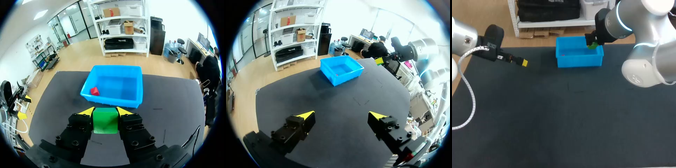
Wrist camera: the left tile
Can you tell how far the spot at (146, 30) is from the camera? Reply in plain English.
In this image, the depth of the spot at (146, 30) is roughly 1.244 meters.
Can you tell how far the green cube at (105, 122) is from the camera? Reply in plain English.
In this image, the depth of the green cube at (105, 122) is roughly 0.084 meters.
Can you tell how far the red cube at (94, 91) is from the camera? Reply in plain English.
In this image, the depth of the red cube at (94, 91) is roughly 0.314 meters.
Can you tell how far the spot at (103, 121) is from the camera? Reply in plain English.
In this image, the depth of the spot at (103, 121) is roughly 0.084 meters.
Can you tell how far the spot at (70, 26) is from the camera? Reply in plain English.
In this image, the depth of the spot at (70, 26) is roughly 2.672 meters.
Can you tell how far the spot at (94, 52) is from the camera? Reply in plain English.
In this image, the depth of the spot at (94, 52) is roughly 2.079 meters.
